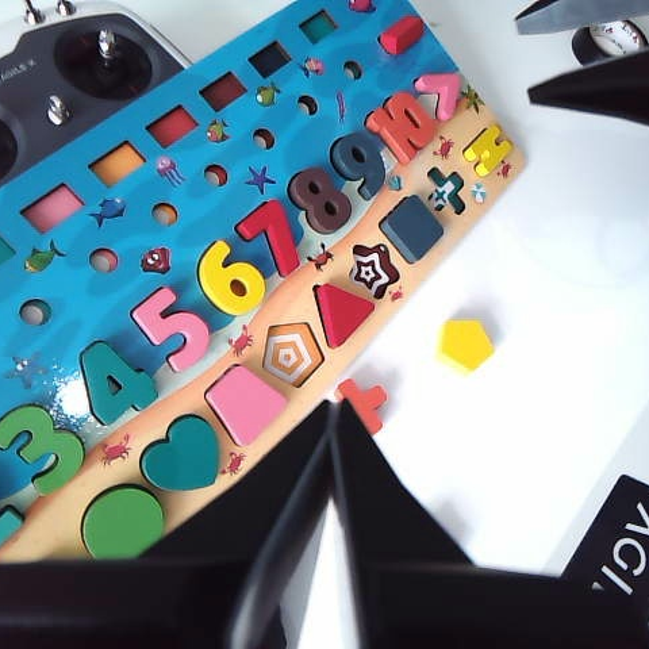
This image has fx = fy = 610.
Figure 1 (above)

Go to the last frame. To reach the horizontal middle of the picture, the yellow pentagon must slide left.
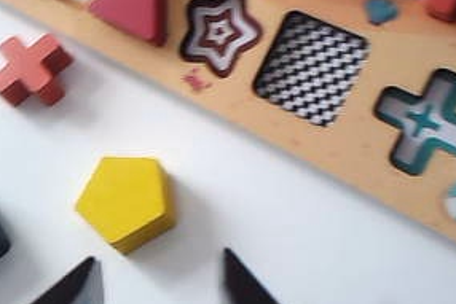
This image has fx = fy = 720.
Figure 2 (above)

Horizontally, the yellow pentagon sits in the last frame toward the left.
